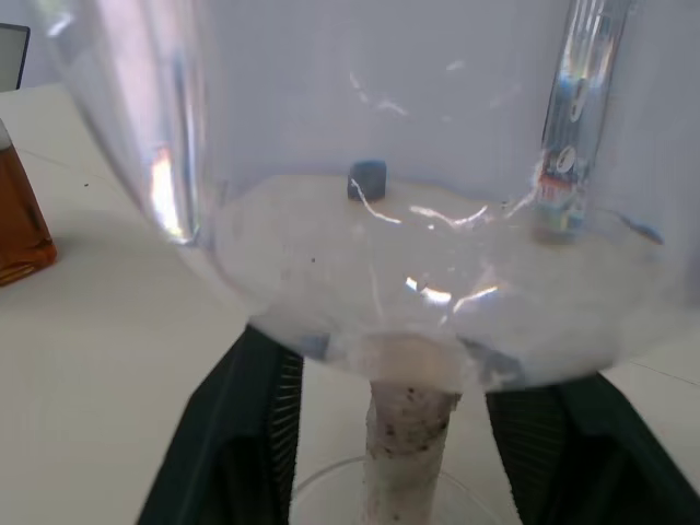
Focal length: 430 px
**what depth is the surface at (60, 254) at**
Maybe 23.2 cm.

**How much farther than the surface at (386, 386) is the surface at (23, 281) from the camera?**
Just about 14.5 cm.

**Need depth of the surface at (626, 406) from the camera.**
Close to 6.7 cm.

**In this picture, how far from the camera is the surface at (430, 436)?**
Somewhere near 7.6 cm.

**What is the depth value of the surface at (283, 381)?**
Roughly 6.5 cm.

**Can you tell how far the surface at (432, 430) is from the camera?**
I'd estimate 7.5 cm.

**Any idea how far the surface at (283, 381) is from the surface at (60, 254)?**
That's roughly 22.3 cm.

